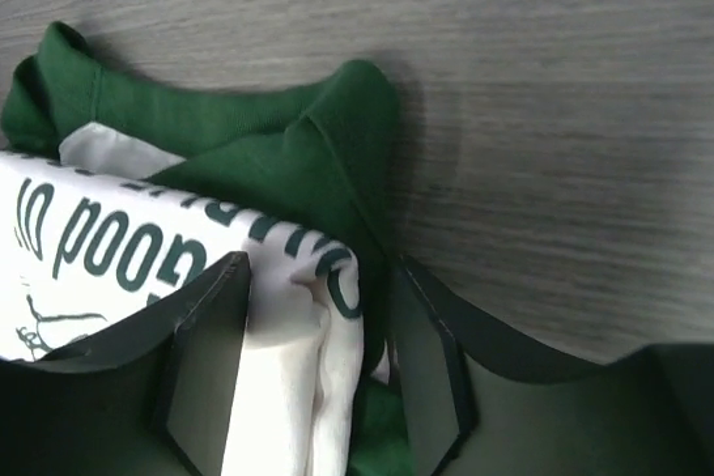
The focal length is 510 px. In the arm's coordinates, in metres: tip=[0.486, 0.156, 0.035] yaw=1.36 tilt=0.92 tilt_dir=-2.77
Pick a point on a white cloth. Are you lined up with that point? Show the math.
White cloth: at (60, 251)
Going straight down, the gripper lands at: (316, 267)
Error right in the picture: about -0.092 m
Error up in the picture: about -0.003 m
Picture right, in the arm's axes = (cos(yaw), sin(yaw)) = (cos(1.36), sin(1.36)) = (0.209, 0.978)
Picture up, in the arm's axes = (-sin(yaw), cos(yaw)) = (-0.978, 0.209)
Move = error right * picture right + error up * picture up = -0.092 * (0.209, 0.978) + (-0.003) * (-0.978, 0.209) = (-0.016, -0.091) m
Goal = tip + move = (0.486, 0.156) + (-0.016, -0.091) = (0.470, 0.065) m
Length of the move = sqrt((-0.016)^2 + (-0.091)^2) = 0.092 m
Lined up (within 0.02 m)? 0.092 >= 0.02, so no
